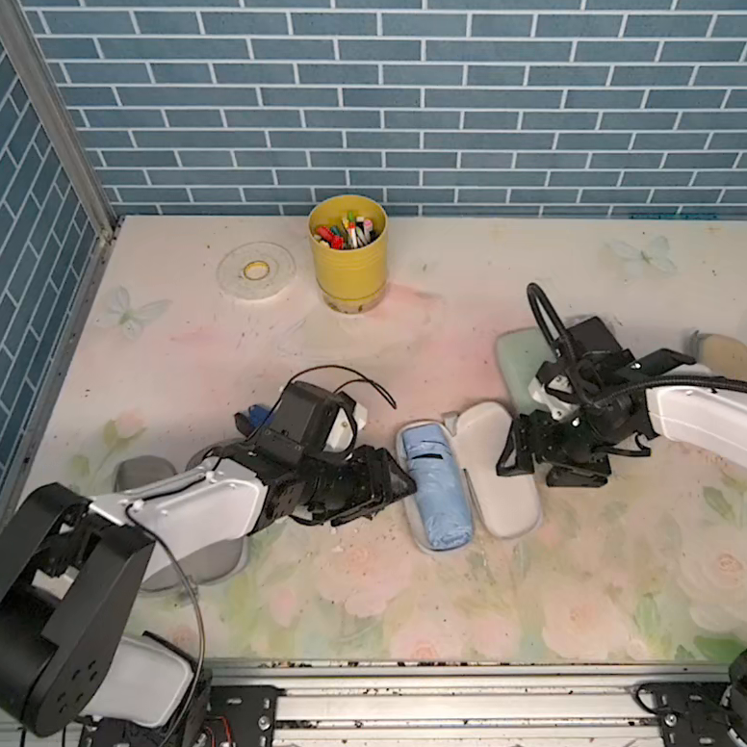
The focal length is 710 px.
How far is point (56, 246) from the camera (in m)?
1.13
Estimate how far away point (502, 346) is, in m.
1.03
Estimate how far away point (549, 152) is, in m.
1.17
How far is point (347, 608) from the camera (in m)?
0.83
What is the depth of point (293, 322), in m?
1.10
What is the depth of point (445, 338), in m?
1.08
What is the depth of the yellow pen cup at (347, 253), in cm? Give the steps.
True span ≈ 18.2 cm
Endpoints: (347, 193), (347, 313)
Span in the image = 313 − 193 = 120 px
Distance from the camera = focal length × true span ÷ span in the image = 710 × 18.2 ÷ 120 = 107.7 cm
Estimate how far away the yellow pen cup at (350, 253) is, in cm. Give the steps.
True span ≈ 10.6 cm
Endpoints: (313, 253), (388, 253)
Span in the image = 388 − 313 = 75 px
Distance from the camera = focal length × true span ÷ span in the image = 710 × 10.6 ÷ 75 = 100.3 cm
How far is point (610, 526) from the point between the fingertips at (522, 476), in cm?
13.1
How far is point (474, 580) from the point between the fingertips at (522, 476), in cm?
13.7
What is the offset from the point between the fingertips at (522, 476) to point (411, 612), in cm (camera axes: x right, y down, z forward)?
-13.8, 14.3, -6.2
